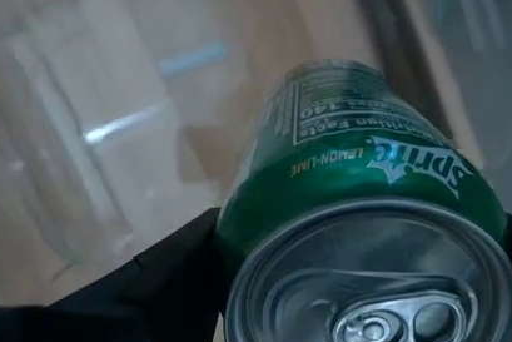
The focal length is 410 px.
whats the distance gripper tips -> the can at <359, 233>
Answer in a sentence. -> Distance from the claw tips to the can at <359, 233> is estimated at 4.0 centimetres.
